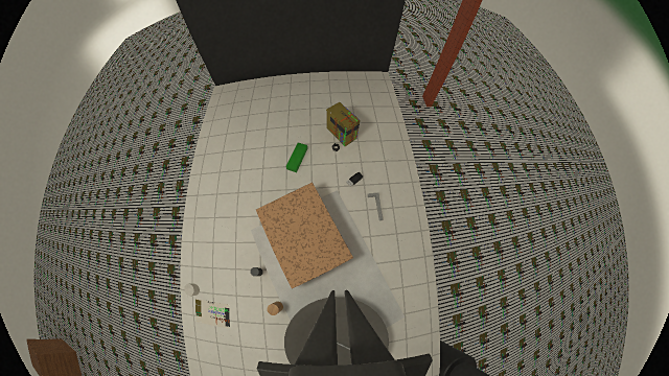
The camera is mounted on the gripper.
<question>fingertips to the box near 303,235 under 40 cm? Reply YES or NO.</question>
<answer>YES</answer>
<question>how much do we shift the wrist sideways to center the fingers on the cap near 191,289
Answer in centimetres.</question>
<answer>left by 29.8 cm</answer>
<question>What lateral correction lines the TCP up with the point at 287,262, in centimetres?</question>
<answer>left by 8.2 cm</answer>
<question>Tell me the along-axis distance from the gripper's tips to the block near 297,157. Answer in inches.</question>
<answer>13.7 in</answer>
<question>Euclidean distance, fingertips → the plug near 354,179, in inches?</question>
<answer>13.0 in</answer>
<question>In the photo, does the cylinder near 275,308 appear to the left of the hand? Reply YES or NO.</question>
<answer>YES</answer>
